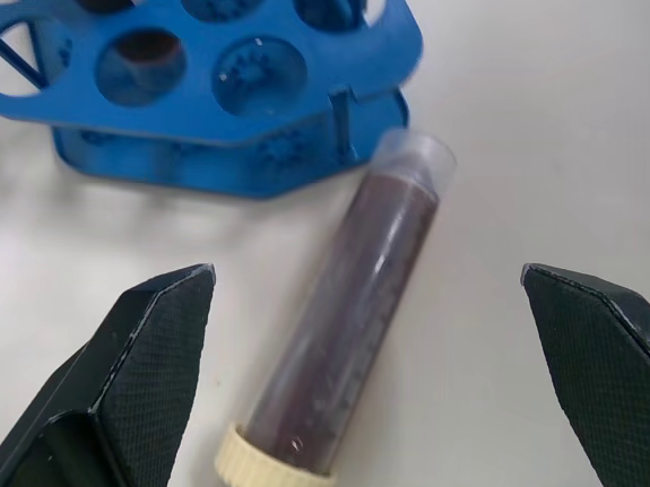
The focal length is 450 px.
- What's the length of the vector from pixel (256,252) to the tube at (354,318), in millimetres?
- Approximately 49 millimetres.
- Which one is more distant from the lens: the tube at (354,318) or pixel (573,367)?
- The tube at (354,318).
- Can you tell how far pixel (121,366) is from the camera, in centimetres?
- Approximately 6.2 centimetres.
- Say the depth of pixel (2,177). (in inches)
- Approximately 6.8 inches.
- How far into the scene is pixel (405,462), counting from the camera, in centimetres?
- Approximately 14.0 centimetres.
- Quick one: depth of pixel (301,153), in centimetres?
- Approximately 16.3 centimetres.
